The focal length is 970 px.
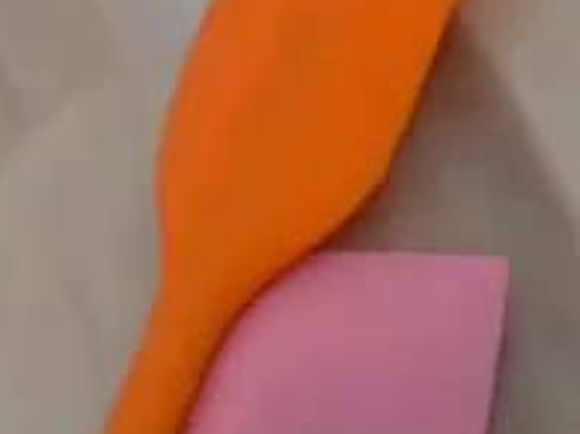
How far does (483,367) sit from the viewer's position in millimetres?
104

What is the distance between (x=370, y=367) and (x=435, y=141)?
0.091 ft

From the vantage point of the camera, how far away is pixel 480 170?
0.113 m

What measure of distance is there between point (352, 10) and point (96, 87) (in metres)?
0.045

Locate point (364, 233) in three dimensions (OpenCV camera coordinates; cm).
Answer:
(0.8, 0.2, 11.4)

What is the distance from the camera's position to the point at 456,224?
0.366 feet

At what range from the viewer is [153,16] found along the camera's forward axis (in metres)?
0.146

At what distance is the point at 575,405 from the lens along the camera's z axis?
10.4 cm

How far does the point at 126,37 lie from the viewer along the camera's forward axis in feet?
0.482

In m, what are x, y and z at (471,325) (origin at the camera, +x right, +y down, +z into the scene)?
(0.019, 0.012, 0.105)

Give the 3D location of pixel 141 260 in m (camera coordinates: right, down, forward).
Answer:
(-0.021, 0.006, 0.132)

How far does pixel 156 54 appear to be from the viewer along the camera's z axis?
0.143 m

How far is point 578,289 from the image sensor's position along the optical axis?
0.352 feet

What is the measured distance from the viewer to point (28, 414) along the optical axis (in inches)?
5.23

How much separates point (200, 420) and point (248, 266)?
0.019 meters
